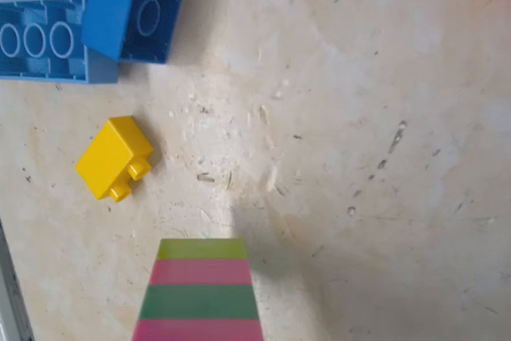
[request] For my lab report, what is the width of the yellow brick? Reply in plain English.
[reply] Roughly 3.5 centimetres.
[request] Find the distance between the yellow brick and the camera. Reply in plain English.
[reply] Roughly 19.2 centimetres.
